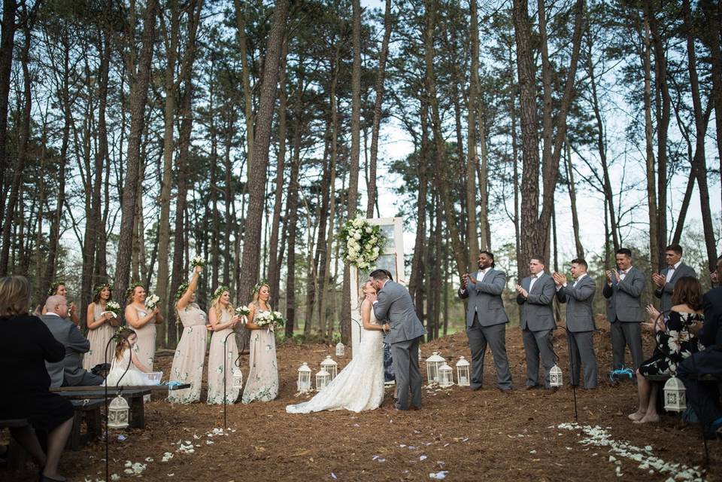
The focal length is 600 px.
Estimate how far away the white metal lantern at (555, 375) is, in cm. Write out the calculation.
Edges: (556, 364), (556, 388)
Real size ~ 34.9 cm
Apparent size = 388 - 364 = 24 px
Depth = focal length * real size / apparent size = 600 * 34.9 / 24 = 872.5 cm
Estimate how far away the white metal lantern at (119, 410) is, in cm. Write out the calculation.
Edges: (118, 395), (118, 429)
Real size ~ 34.7 cm
Apparent size = 429 - 395 = 34 px
Depth = focal length * real size / apparent size = 600 * 34.7 / 34 = 612.4 cm
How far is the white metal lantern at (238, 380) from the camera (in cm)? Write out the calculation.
Edges: (237, 366), (237, 391)
Real size ~ 37.0 cm
Apparent size = 391 - 366 = 25 px
Depth = focal length * real size / apparent size = 600 * 37.0 / 25 = 888.0 cm
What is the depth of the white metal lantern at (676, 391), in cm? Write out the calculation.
Edges: (674, 375), (675, 412)
Real size ~ 34.3 cm
Apparent size = sqrt((675 - 674)**2 + (412 - 375)**2) = 37 px
Depth = focal length * real size / apparent size = 600 * 34.3 / 37 = 556.2 cm
